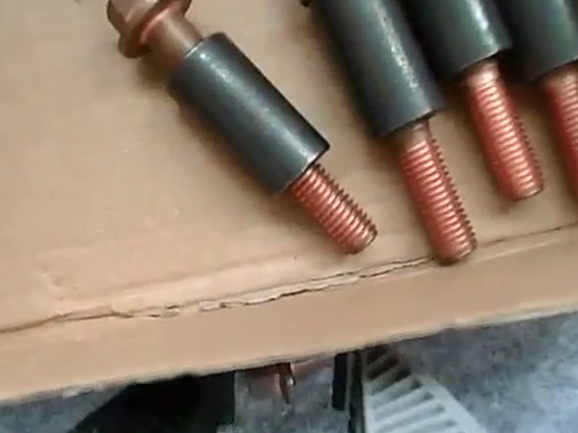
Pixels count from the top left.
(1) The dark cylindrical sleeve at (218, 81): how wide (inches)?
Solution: 0.5 in or so.
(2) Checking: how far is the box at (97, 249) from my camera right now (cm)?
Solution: 12.8 cm from the camera.
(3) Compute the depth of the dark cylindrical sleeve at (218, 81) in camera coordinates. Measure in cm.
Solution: The depth is 11.4 cm.
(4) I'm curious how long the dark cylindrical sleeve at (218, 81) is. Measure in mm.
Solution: Maybe 31 mm.
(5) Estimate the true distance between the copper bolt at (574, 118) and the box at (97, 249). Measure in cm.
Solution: Around 10.0 cm.
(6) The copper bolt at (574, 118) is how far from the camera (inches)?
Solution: The camera is 4.6 in from the copper bolt at (574, 118).
